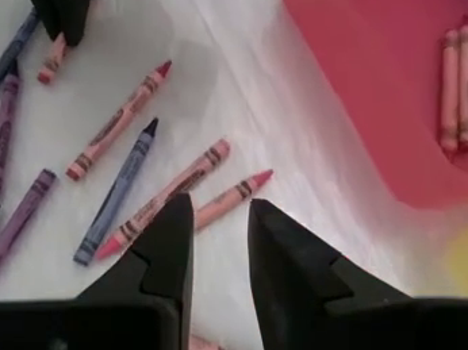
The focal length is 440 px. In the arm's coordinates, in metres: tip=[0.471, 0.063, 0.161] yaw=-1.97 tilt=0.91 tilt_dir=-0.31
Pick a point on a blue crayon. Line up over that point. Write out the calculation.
Blue crayon: at (123, 183)
Where the gripper would land: (230, 315)
Gap right in the picture ≈ -0.056 m
Gap up in the picture ≈ 0.068 m
Picture right, in the arm's axes = (cos(yaw), sin(yaw)) = (cos(-1.97), sin(-1.97)) = (-0.389, -0.921)
Picture up, in the arm's axes = (-sin(yaw), cos(yaw)) = (0.921, -0.389)
Move = gap right × picture right + gap up × picture up = -0.056 × (-0.389, -0.921) + 0.068 × (0.921, -0.389) = (0.084, 0.025) m
New position = tip + move = (0.471, 0.063) + (0.084, 0.025) = (0.555, 0.088) m
Length of the move = √(0.084² + 0.025²) = 0.088 m
Lined up before moving (within 0.02 m)? 0.088 ≥ 0.02, so no
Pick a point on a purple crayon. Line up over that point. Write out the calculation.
Purple crayon: at (6, 238)
Where the gripper would land: (230, 315)
Gap right in the picture ≈ -0.118 m
Gap up in the picture ≈ 0.037 m
Picture right, in the arm's axes = (cos(yaw), sin(yaw)) = (cos(-1.97), sin(-1.97)) = (-0.389, -0.921)
Picture up, in the arm's axes = (-sin(yaw), cos(yaw)) = (0.921, -0.389)
Move = gap right × picture right + gap up × picture up = -0.118 × (-0.389, -0.921) + 0.037 × (0.921, -0.389) = (0.080, 0.094) m
New position = tip + move = (0.471, 0.063) + (0.080, 0.094) = (0.551, 0.157) m
Length of the move = √(0.080² + 0.094²) = 0.123 m
Lined up before moving (within 0.02 m)? 0.123 ≥ 0.02, so no
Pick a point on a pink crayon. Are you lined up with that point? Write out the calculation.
Pink crayon: at (141, 95)
Where the gripper would land: (230, 315)
Gap right in the picture ≈ -0.047 m
Gap up in the picture ≈ 0.122 m
Picture right, in the arm's axes = (cos(yaw), sin(yaw)) = (cos(-1.97), sin(-1.97)) = (-0.389, -0.921)
Picture up, in the arm's axes = (-sin(yaw), cos(yaw)) = (0.921, -0.389)
Move = gap right × picture right + gap up × picture up = -0.047 × (-0.389, -0.921) + 0.122 × (0.921, -0.389) = (0.131, -0.004) m
New position = tip + move = (0.471, 0.063) + (0.131, -0.004) = (0.602, 0.059) m
Length of the move = √(0.131² + (-0.004)²) = 0.131 m
Lined up (within 0.02 m)? 0.131 ≥ 0.02, so no
